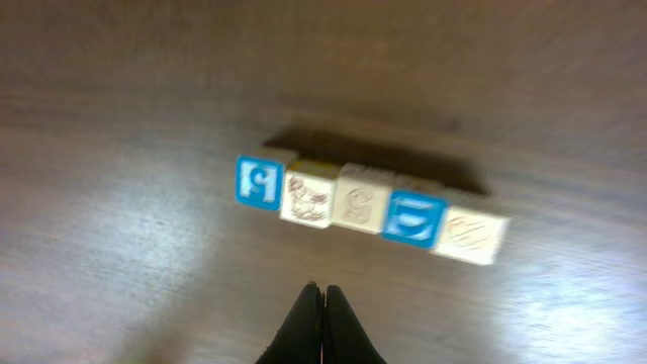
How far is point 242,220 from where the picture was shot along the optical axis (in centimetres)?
24.2

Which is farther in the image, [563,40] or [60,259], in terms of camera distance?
[60,259]

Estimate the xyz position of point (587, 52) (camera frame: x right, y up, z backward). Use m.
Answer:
(0.134, 0.065, -0.163)

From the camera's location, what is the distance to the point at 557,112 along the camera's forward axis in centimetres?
17.3

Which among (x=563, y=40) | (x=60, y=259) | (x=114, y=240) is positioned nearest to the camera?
(x=563, y=40)

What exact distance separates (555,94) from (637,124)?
4.2 centimetres

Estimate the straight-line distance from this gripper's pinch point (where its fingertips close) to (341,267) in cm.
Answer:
14.2

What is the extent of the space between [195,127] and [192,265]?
11.4 cm

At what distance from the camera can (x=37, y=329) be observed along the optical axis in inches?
13.65

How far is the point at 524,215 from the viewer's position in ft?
0.632

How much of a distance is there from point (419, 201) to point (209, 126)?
0.147 m

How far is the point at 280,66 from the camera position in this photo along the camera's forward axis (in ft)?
0.663

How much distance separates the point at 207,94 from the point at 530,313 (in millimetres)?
255

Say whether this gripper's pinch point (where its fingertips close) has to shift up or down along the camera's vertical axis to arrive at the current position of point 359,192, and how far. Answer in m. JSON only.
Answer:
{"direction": "up", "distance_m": 0.028}

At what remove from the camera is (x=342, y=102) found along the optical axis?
199 millimetres

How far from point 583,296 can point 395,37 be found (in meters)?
0.192

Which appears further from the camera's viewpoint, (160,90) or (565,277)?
(160,90)

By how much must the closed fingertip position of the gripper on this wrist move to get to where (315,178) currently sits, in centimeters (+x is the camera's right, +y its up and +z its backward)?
(-0.2, 3.6, -9.1)

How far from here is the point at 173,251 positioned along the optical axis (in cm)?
26.7

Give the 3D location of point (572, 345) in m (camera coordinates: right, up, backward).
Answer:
(0.162, -0.105, -0.209)

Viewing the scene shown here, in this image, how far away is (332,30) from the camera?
0.620 ft

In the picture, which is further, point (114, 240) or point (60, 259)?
point (60, 259)

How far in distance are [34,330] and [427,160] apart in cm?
43.6

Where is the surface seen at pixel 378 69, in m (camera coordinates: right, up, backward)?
(0.033, 0.064, -0.189)

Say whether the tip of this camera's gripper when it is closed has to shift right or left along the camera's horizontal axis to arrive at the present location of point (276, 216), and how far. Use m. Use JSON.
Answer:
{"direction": "left", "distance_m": 0.031}

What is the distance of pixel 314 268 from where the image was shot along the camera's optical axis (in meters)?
0.239

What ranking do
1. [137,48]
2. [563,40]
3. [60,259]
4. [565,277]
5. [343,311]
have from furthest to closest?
[60,259] > [137,48] > [565,277] > [563,40] > [343,311]
